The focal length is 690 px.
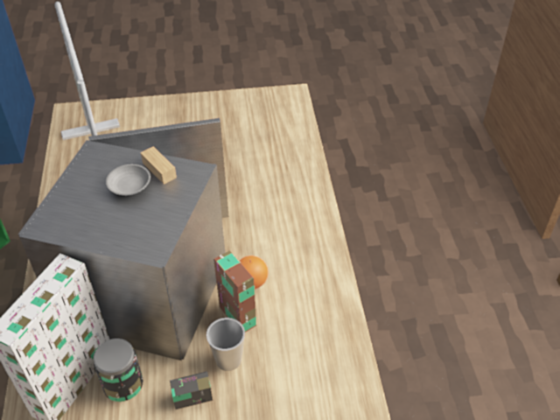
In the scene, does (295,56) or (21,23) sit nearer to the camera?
(295,56)

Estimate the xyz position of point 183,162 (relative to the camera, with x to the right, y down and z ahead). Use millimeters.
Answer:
(-198, -98, 1421)

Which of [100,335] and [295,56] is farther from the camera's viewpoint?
[295,56]

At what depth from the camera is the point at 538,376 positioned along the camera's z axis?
234.4 cm

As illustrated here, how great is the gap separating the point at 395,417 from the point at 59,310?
1356mm

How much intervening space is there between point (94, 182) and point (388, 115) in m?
2.163

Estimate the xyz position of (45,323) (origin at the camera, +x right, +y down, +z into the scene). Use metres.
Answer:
(-0.409, 0.198, 1.214)

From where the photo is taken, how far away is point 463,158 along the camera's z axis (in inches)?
121.97

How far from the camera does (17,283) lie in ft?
8.648

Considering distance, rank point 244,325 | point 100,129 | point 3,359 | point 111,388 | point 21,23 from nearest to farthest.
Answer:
1. point 3,359
2. point 111,388
3. point 244,325
4. point 100,129
5. point 21,23

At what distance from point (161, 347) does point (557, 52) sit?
184.2cm

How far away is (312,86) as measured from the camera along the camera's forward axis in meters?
3.478

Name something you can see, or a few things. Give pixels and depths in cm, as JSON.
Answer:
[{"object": "box", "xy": [191, 390], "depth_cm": 134.6}]

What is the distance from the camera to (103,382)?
4.398ft

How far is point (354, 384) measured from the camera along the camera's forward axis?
141.2 centimetres

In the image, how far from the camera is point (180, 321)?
54.48 inches

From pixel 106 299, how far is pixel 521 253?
1.870 meters

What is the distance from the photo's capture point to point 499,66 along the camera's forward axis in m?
3.016
